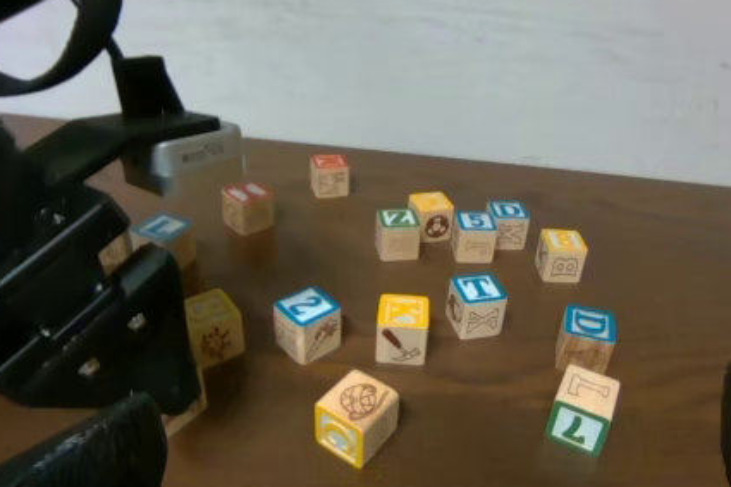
A gripper closing on the wooden block at x=358, y=406 needs an opening of about 39 millimetres.
